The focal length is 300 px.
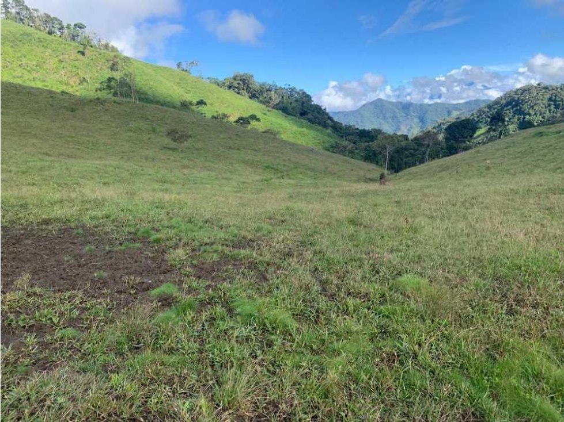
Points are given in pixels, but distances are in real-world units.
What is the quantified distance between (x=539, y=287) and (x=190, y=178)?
29.1 metres

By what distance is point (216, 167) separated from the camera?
135 feet

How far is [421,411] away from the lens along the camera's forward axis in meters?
3.20

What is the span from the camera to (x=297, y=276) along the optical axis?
21.0ft

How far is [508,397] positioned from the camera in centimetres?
336

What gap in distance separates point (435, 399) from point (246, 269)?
4436 millimetres

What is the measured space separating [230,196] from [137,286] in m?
15.1

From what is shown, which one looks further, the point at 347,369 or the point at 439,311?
the point at 439,311

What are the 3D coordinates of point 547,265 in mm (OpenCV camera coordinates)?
(5540, 1150, 6363)

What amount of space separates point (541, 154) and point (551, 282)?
122 feet

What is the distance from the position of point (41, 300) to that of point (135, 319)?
1990 millimetres

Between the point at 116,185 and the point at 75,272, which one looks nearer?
the point at 75,272

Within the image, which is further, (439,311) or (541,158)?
(541,158)

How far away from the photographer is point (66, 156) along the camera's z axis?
32.3 m

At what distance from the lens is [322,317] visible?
4895mm

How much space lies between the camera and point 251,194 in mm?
24047

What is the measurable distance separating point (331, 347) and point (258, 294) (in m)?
1.87

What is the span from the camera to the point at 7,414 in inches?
119

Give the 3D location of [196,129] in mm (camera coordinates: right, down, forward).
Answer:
(-17034, -16290, 60406)

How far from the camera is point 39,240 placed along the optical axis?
8789 mm

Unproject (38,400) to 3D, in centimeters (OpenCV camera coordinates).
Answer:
(-254, 198, 318)

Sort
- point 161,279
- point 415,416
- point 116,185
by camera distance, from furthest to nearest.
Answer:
1. point 116,185
2. point 161,279
3. point 415,416

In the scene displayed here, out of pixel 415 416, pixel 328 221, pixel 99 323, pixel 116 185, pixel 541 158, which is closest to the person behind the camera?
pixel 415 416
